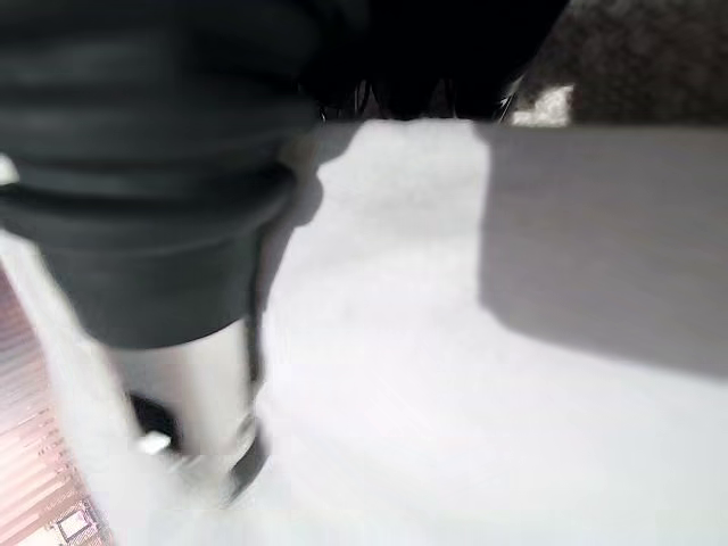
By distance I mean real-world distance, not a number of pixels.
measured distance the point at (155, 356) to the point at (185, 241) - 42 mm
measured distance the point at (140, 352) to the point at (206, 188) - 52 mm
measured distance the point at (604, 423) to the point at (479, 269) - 47 mm
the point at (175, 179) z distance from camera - 61 mm
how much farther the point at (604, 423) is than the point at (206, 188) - 21 mm
